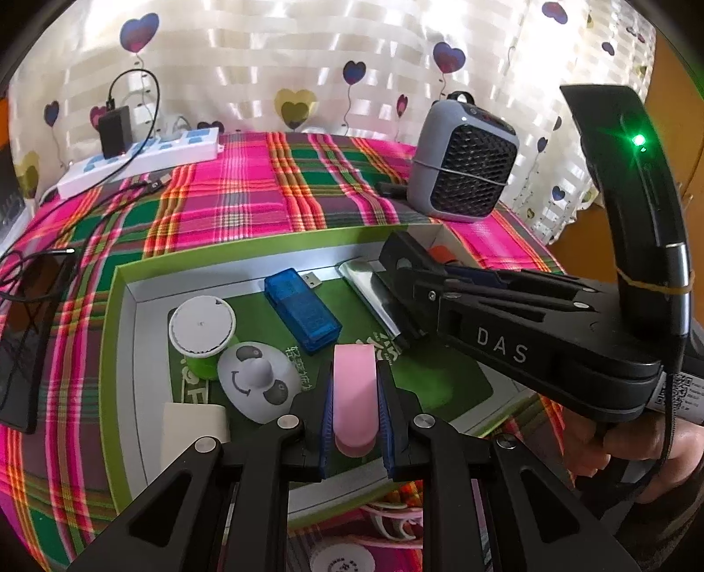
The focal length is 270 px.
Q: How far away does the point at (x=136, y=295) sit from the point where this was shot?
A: About 133 mm
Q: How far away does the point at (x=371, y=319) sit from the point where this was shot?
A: About 174 mm
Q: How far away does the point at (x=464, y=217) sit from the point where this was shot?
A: About 275 mm
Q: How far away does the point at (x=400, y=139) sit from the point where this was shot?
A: About 452 mm
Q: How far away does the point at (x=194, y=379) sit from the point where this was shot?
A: About 122 mm
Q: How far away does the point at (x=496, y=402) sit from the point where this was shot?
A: About 152 mm
